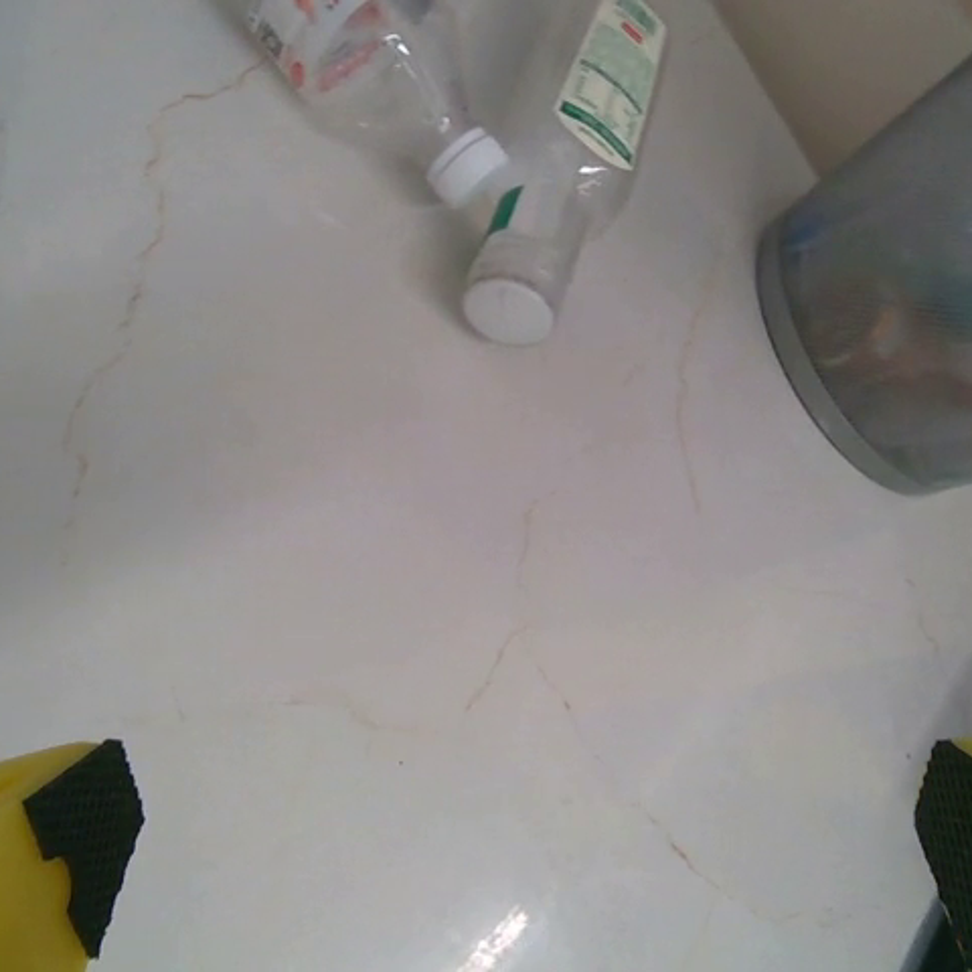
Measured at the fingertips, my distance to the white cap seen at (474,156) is 28.1 cm.
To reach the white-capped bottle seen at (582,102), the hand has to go right.
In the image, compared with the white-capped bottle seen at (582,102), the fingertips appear lower.
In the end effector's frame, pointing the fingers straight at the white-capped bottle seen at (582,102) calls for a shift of 2.7 cm to the right and 7.3 cm up.
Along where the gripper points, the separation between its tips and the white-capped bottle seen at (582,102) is 30.9 cm.
